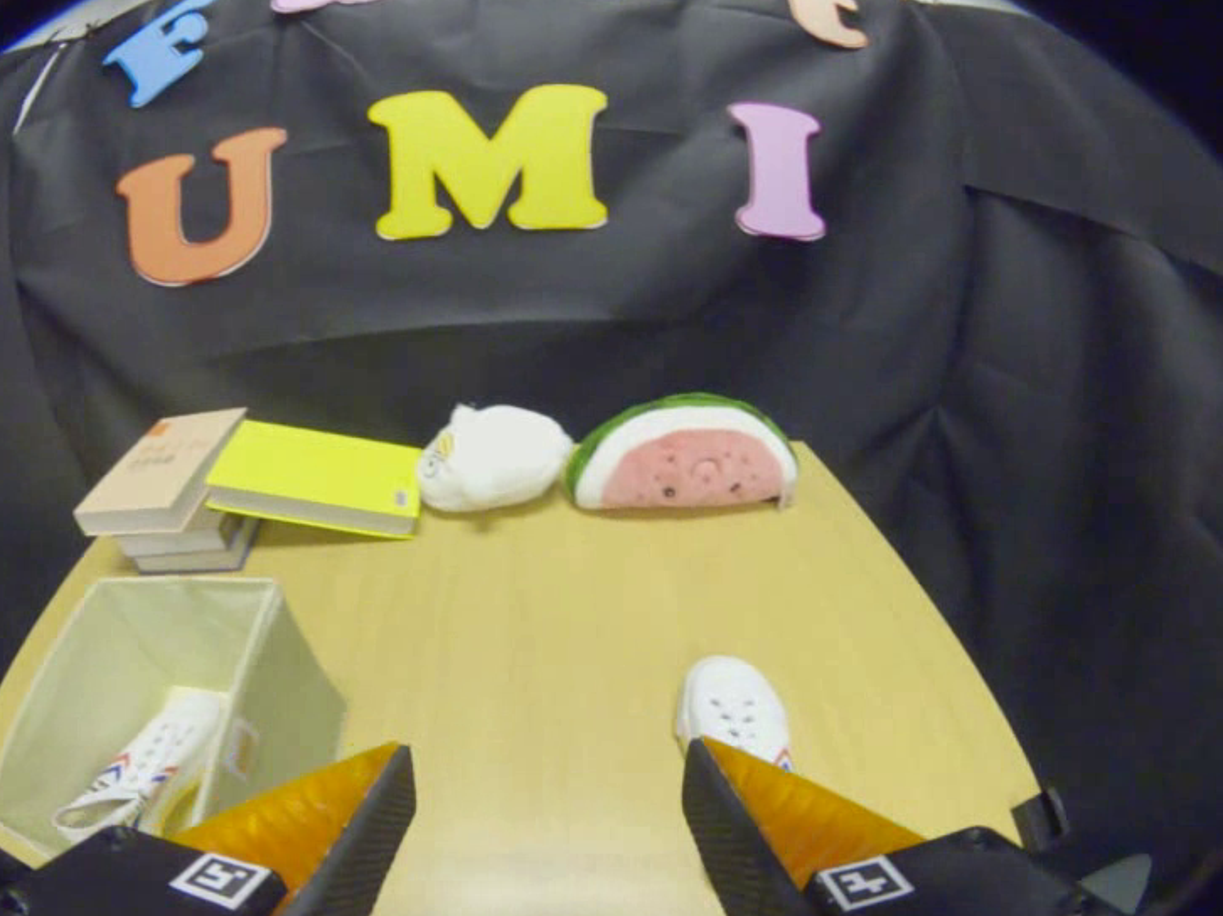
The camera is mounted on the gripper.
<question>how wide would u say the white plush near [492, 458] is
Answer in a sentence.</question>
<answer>The estimated width of the white plush near [492, 458] is 18.3 centimeters.</answer>
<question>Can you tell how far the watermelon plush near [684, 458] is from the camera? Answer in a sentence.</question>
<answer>The watermelon plush near [684, 458] lies at roughly 62.8 centimeters from the camera.</answer>
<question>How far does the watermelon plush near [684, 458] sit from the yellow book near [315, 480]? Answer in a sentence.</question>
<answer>The Euclidean distance from the yellow book near [315, 480] to the watermelon plush near [684, 458] measures 44.1 centimeters.</answer>
